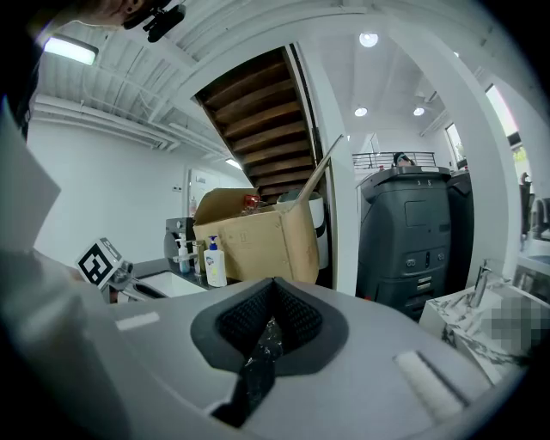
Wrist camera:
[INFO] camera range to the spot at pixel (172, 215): 211.8 cm.
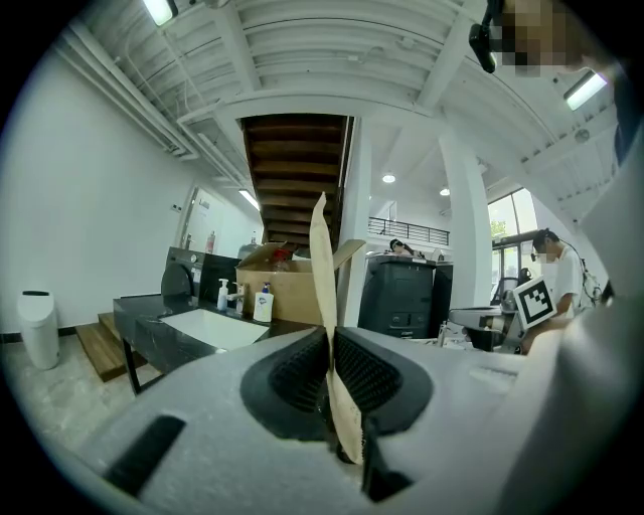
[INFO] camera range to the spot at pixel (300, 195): 219.5 cm.
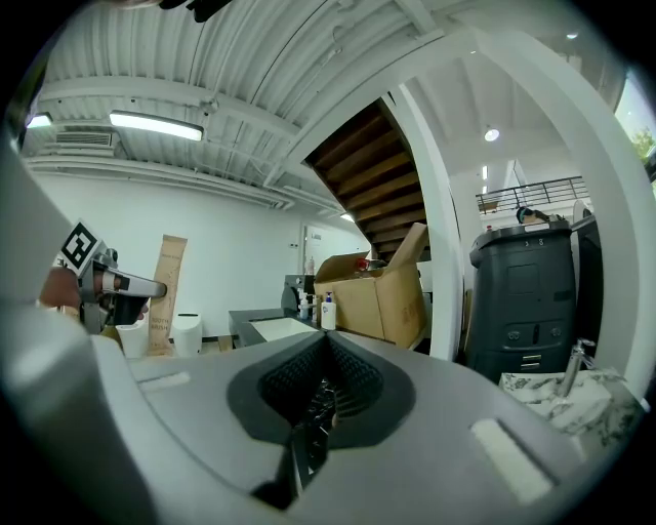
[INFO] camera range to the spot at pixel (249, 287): 254.7 cm.
